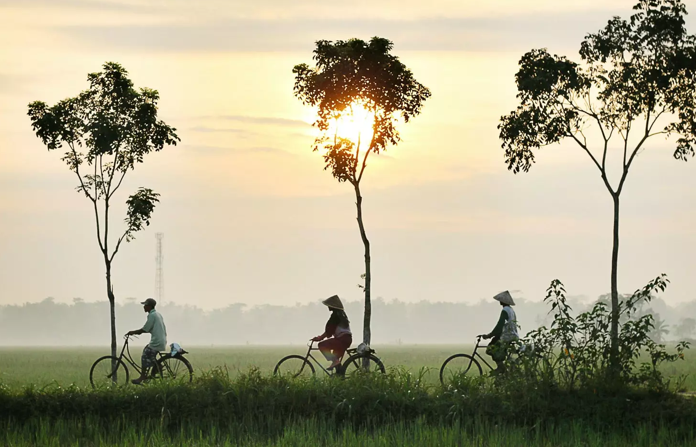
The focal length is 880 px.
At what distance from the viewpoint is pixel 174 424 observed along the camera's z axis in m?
17.9

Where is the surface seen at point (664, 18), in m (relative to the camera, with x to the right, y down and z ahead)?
(8.72, -5.66, 24.05)

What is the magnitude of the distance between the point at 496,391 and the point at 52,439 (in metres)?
8.74

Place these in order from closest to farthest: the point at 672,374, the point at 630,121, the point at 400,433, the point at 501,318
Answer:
the point at 400,433, the point at 501,318, the point at 630,121, the point at 672,374

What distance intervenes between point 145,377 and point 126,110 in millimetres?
10317

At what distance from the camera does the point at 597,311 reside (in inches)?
702

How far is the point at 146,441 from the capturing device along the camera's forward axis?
16.3m

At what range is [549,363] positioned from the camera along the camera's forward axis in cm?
1807

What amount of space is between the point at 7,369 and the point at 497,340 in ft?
113

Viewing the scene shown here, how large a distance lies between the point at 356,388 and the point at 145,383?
4841 millimetres

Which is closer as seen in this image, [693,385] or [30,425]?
[30,425]

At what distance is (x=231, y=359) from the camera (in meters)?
64.0

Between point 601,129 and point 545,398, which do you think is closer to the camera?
point 545,398

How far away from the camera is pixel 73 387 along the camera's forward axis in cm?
1915

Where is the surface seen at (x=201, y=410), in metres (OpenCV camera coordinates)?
(-3.01, 3.84, 18.08)

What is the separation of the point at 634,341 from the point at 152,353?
1102 cm

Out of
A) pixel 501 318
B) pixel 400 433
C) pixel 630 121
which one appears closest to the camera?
pixel 400 433

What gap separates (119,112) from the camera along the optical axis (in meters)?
27.7

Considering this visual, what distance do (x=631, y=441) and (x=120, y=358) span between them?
41.1ft

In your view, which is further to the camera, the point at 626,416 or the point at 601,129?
the point at 601,129

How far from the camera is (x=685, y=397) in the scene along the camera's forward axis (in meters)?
17.9

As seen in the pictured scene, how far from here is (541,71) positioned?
24314 millimetres

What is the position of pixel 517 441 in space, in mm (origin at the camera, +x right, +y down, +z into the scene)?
(3040, 3918, 15756)
